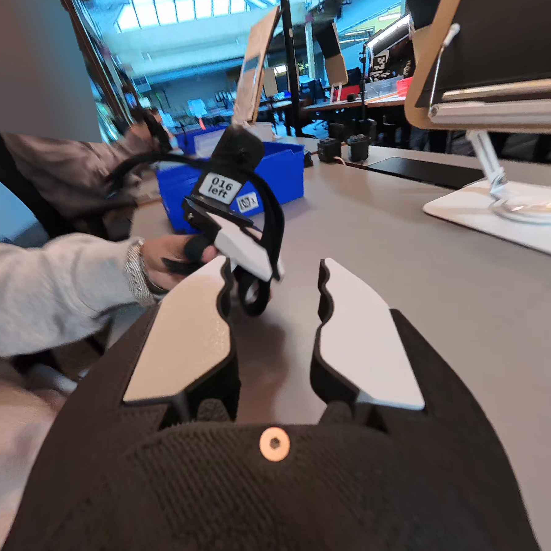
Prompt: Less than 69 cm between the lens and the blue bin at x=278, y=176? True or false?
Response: true

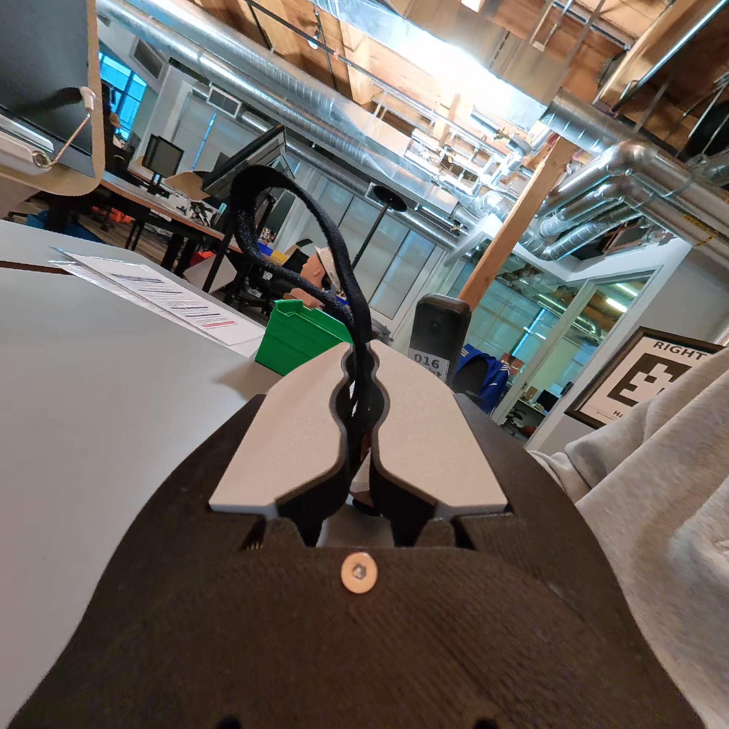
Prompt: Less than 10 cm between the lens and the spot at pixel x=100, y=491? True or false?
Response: false

